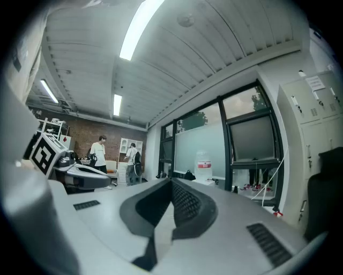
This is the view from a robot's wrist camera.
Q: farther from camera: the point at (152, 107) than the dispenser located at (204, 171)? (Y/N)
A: Y
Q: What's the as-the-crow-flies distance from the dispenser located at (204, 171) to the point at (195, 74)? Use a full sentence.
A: A string stretched from the dispenser located at (204, 171) to the point at (195, 74) would measure 1.93 m.
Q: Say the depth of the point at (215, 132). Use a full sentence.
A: The camera sees the point at (215, 132) at a depth of 1.67 m.
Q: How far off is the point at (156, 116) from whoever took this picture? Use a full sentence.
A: The point at (156, 116) lies at roughly 3.38 m from the camera.
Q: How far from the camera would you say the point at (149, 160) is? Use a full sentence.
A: Judging by eye, the point at (149, 160) is 3.46 m from the camera.
